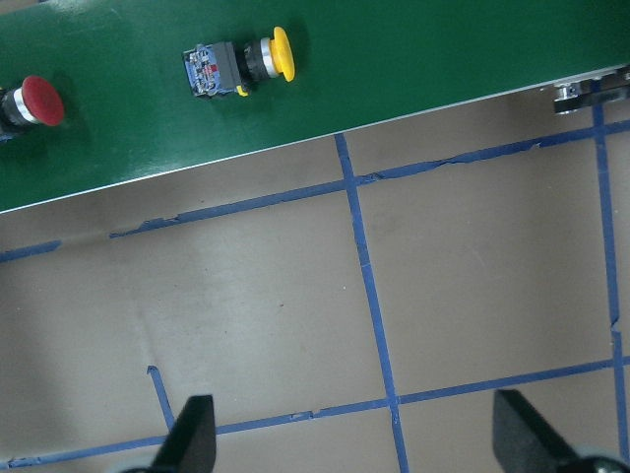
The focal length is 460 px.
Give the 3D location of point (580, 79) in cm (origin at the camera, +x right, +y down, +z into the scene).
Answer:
(20.2, -12.1, 35.0)

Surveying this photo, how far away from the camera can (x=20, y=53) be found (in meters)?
0.362

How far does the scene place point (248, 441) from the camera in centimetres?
50.9

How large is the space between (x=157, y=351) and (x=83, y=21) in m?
0.320

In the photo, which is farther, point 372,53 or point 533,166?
point 533,166

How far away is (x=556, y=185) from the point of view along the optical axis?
438mm

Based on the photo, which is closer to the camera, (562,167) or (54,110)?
(54,110)

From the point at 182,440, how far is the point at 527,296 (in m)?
0.424

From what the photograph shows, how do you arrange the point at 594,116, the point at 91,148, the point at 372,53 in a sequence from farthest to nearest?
the point at 594,116 → the point at 91,148 → the point at 372,53

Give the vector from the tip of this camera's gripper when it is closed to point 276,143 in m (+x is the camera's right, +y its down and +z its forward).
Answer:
(-0.044, -0.132, 0.206)

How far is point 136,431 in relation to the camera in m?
0.512

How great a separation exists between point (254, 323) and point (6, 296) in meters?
0.264

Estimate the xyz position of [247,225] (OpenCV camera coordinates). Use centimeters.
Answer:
(-6.9, -1.1, 45.6)

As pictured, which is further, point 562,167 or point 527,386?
point 527,386

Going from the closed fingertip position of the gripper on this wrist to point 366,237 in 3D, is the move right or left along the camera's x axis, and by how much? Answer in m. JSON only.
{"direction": "right", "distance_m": 0.038}

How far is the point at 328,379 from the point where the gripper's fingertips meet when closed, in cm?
34.4

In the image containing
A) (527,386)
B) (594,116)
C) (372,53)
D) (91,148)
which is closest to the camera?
(372,53)

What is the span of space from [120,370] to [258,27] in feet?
1.238

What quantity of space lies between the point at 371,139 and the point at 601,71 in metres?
0.190

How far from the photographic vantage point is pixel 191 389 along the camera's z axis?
498mm

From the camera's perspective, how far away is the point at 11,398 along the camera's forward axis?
50.8 cm

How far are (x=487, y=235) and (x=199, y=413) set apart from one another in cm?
38.1

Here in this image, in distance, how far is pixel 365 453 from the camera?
1.666 ft

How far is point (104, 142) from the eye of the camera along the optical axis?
373 millimetres

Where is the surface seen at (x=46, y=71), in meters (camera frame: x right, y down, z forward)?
(-0.216, -0.132, 0.364)

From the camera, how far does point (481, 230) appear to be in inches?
17.69

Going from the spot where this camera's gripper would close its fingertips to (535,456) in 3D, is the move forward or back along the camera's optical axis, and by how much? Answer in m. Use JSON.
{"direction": "back", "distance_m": 0.044}
